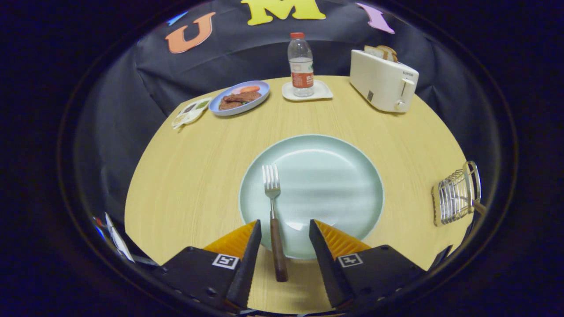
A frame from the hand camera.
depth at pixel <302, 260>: 5.7 in
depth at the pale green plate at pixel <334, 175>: 8.5 in
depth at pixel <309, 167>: 9.1 in
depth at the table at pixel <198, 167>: 10.7 in
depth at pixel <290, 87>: 16.4 in
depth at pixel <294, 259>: 5.8 in
